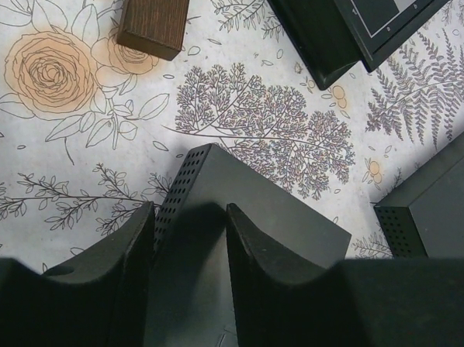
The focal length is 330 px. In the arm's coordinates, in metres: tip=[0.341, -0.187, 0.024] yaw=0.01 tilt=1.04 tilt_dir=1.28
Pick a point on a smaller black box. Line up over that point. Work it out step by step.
Smaller black box: at (451, 214)
Where the gripper would land: (193, 206)
Gap right in the picture ≈ 0.191 m
Gap up in the picture ≈ -0.008 m
Picture right, in the arm's axes = (cos(yaw), sin(yaw)) = (cos(0.01), sin(0.01)) = (1.000, 0.010)
Picture up, in the arm's axes = (-sin(yaw), cos(yaw)) = (-0.010, 1.000)
Move = gap right * picture right + gap up * picture up = 0.191 * (1.000, 0.010) + (-0.008) * (-0.010, 1.000) = (0.191, -0.006) m
Goal = tip + move = (0.341, -0.187) + (0.191, -0.006) = (0.532, -0.193) m
Distance to move = sqrt(0.191^2 + (-0.006)^2) = 0.191 m
Lined up already (within 0.02 m)? 0.191 >= 0.02, so no
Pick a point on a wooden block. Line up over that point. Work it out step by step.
Wooden block: at (154, 19)
Where the gripper would land: (193, 206)
Gap right in the picture ≈ -0.017 m
Gap up in the picture ≈ 0.087 m
Picture right, in the arm's axes = (cos(yaw), sin(yaw)) = (cos(0.01), sin(0.01)) = (1.000, 0.010)
Picture up, in the arm's axes = (-sin(yaw), cos(yaw)) = (-0.010, 1.000)
Move = gap right * picture right + gap up * picture up = -0.017 * (1.000, 0.010) + 0.087 * (-0.010, 1.000) = (-0.018, 0.087) m
Goal = tip + move = (0.341, -0.187) + (-0.018, 0.087) = (0.323, -0.100) m
Distance to move = sqrt((-0.018)^2 + 0.087^2) = 0.089 m
Lined up already (within 0.02 m)? 0.089 >= 0.02, so no
